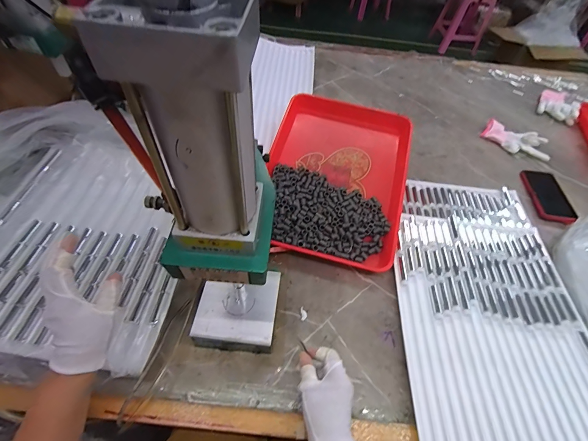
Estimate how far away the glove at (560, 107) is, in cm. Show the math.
Edge pixels: (538, 99), (579, 114)
Actual size ≈ 14.2 cm
Size in pixels = √((579 − 538)² + (114 − 99)²) = 44 px
Focal length ≈ 290 px
Depth = focal length × actual size ÷ size in pixels = 290 × 14.2 ÷ 44 = 93.6 cm
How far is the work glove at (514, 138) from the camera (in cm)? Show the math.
Edge pixels: (479, 135), (550, 157)
Actual size ≈ 21.0 cm
Size in pixels = √((550 − 479)² + (157 − 135)²) = 74 px
Depth = focal length × actual size ÷ size in pixels = 290 × 21.0 ÷ 74 = 82.3 cm
